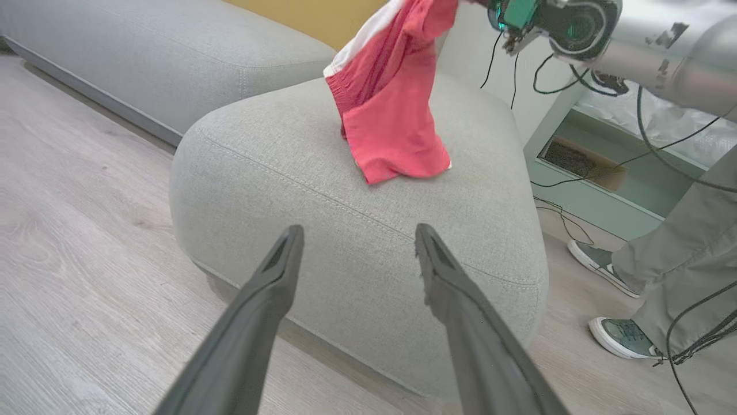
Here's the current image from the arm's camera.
What's farther from the viewpoint: the low cabinet at (604, 172) or point (494, 179)? low cabinet at (604, 172)
What's the camera depth reading for point (157, 51)? Report lengths in centimeters. Leave out the unit. 66.9
how much behind the seat at (346, 189) is point (473, 56)
Report lengths in centimeters. Leave out the unit. 96.0
Not the pixel distance, the real one: how far is the seat at (346, 189) from point (494, 179)? Report lengths in centimeters. Leave out the unit. 25.0
From the camera's point of view, how much farther is point (507, 75) than point (70, 364)? Report lengths in centimeters. Leave out the unit. 88.9
Which is further into the scene, point (464, 23) or point (459, 105)? point (464, 23)
